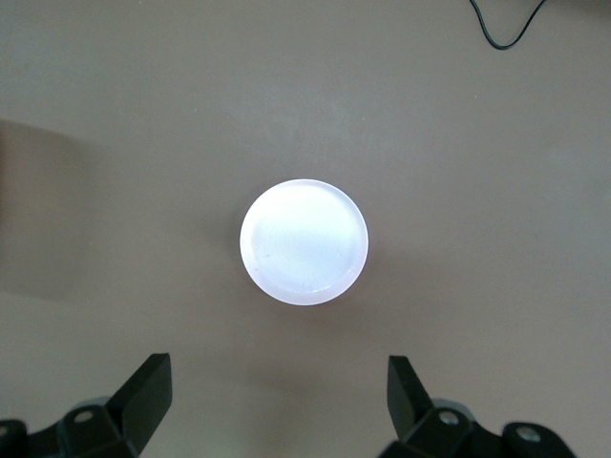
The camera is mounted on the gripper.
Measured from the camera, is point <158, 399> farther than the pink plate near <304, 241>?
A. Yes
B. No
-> B
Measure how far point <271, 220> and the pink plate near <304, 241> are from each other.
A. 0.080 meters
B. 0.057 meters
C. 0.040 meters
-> B
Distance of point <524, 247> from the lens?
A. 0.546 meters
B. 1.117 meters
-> A
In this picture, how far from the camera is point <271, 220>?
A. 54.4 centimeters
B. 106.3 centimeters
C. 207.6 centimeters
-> A
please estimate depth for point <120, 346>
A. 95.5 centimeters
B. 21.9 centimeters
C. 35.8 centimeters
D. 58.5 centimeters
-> D
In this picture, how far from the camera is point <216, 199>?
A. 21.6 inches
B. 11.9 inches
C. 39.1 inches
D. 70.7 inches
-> A
